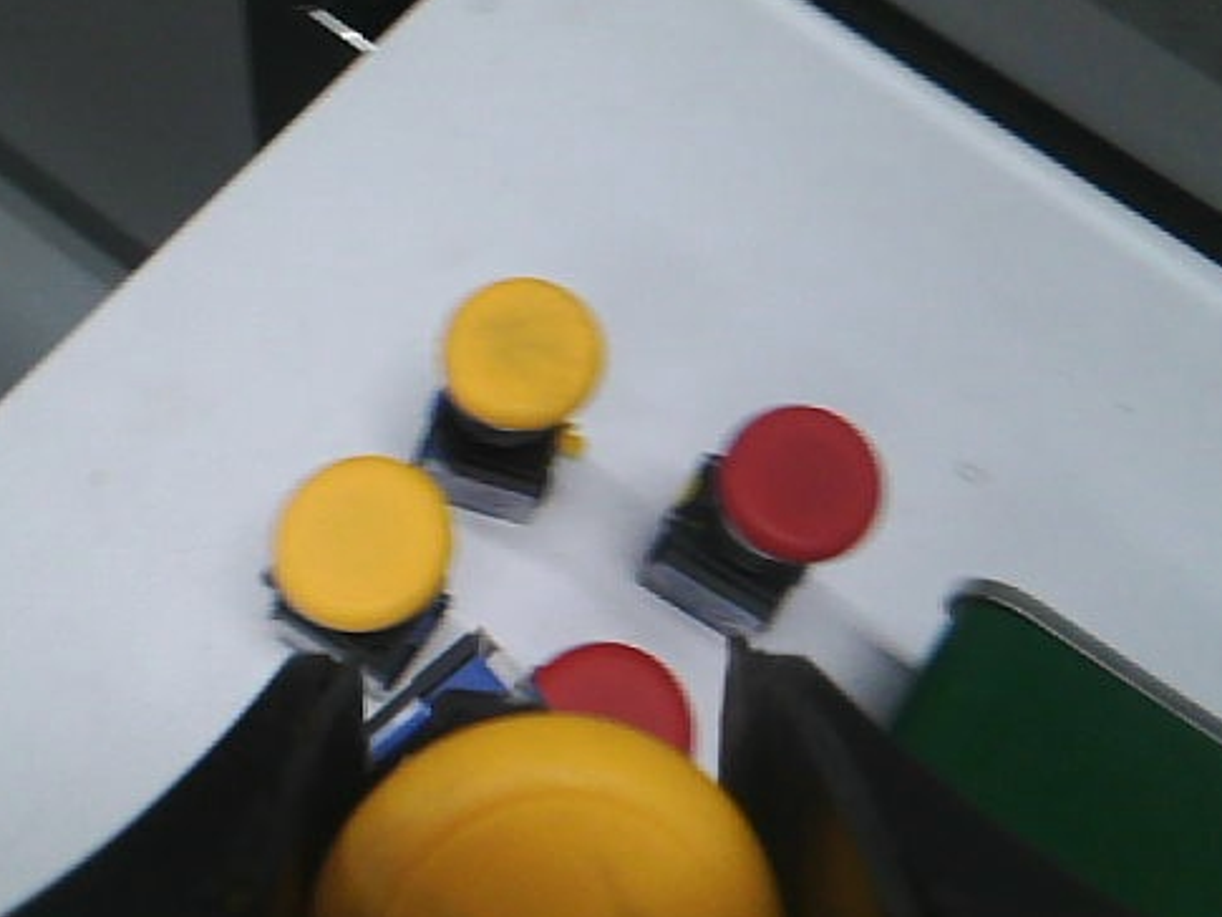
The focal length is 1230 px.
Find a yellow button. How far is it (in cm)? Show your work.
Pixel: (364, 532)
Endpoints: (275, 544), (449, 544)
Span in pixels = 449 - 275 = 174 px
Physical span ≈ 3.6 cm
Distance = focal length * physical span / span in pixels = 1230 * 3.6 / 174 = 25.4 cm
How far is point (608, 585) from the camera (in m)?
0.34
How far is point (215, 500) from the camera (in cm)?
33.2
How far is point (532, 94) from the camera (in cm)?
39.5
